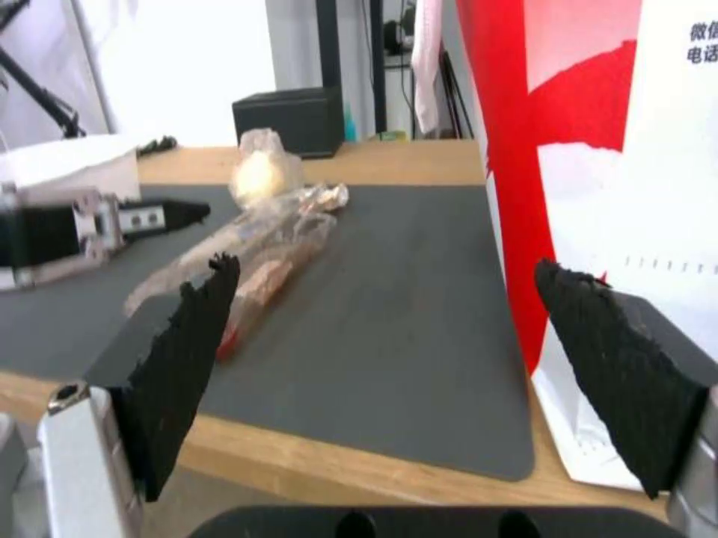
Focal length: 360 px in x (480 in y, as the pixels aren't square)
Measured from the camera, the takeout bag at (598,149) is 15.7 centimeters away.
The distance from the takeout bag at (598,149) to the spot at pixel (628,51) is 2.9 centimeters.
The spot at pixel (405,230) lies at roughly 45.2 centimeters from the camera.
